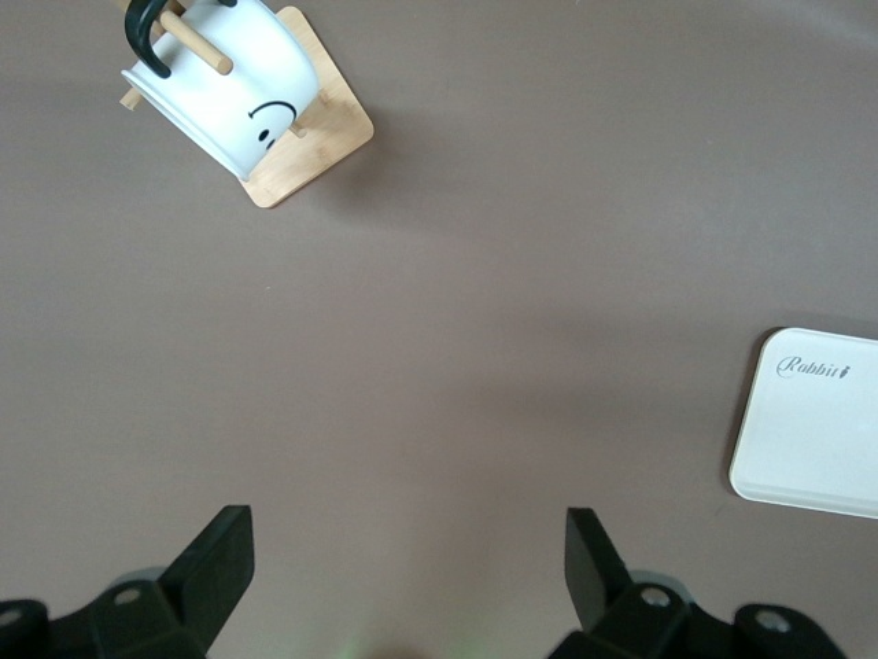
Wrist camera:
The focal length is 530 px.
| claw alignment to the mug | 4.6 inches left, 7.2 inches up |
| the mug forward separation from fingertips along the gripper's pointing direction | 6.9 inches |
